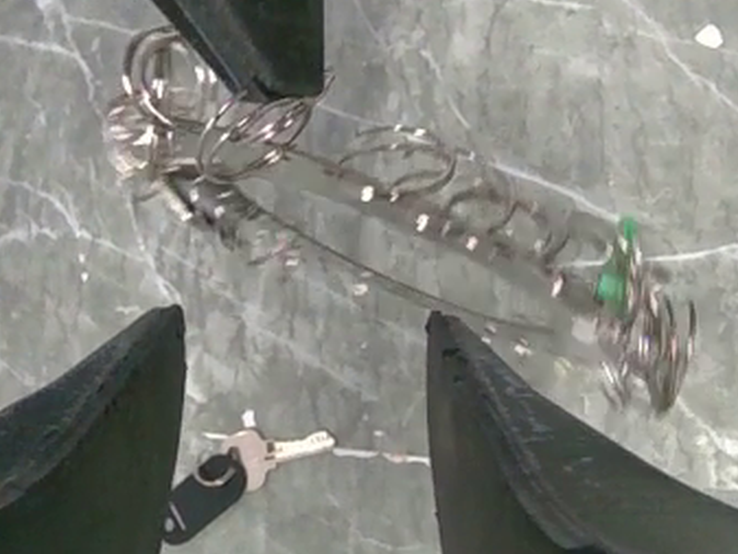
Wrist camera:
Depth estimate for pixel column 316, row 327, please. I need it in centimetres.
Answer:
approx. 40.6cm
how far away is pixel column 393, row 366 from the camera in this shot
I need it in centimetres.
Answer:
approx. 38.7cm
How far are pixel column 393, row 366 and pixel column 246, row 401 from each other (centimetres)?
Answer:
approx. 6.9cm
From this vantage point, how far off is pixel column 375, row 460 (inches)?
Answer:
approx. 15.0in
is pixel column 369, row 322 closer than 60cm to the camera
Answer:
yes
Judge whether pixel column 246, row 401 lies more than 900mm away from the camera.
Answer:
no
